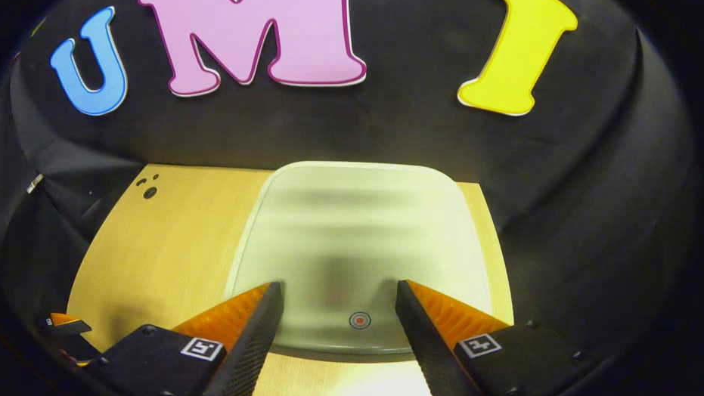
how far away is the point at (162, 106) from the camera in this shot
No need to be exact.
Approx. 369 millimetres

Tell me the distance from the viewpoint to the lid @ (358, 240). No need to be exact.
Approx. 200 millimetres

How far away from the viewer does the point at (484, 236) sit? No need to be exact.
Approx. 516 millimetres

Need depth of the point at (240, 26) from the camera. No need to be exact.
Approx. 236 millimetres

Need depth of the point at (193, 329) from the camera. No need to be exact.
Approx. 77 millimetres

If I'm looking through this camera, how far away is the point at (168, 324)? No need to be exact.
Approx. 317 millimetres

